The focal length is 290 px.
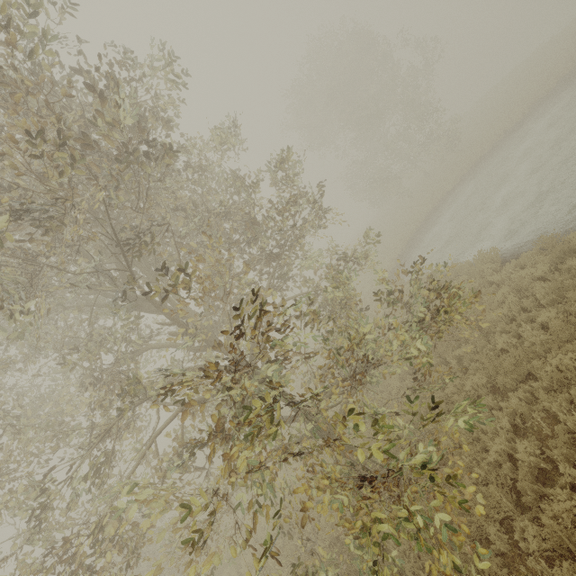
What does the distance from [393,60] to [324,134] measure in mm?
8533

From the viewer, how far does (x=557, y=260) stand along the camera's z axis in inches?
354

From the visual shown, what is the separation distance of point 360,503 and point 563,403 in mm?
5699

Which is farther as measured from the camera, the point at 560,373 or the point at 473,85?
the point at 473,85

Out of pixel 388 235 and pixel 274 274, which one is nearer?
pixel 274 274

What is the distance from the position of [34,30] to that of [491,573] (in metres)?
10.4

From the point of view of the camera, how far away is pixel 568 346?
263 inches

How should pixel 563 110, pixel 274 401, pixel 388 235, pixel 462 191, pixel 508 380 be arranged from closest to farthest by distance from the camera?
1. pixel 274 401
2. pixel 508 380
3. pixel 563 110
4. pixel 462 191
5. pixel 388 235

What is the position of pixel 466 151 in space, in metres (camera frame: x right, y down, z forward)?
(16.88, -12.89, 27.22)

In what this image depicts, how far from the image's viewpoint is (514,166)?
1741 cm

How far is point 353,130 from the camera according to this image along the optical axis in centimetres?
2825

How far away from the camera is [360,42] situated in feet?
82.9

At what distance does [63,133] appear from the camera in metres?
3.61

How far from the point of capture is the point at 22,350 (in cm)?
779

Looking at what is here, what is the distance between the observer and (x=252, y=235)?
8.05m

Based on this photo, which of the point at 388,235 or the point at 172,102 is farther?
the point at 388,235

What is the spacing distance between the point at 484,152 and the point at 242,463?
2883cm

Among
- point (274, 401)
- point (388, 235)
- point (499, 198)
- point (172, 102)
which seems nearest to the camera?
point (274, 401)

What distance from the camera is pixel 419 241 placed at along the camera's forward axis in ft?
69.8

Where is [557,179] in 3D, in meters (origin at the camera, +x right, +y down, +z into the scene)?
(12.12, -4.88, 12.95)

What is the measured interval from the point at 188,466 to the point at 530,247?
13466 mm

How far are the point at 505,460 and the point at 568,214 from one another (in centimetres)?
971

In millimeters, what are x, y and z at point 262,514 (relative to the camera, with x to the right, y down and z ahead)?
(-346, 3050, 3881)
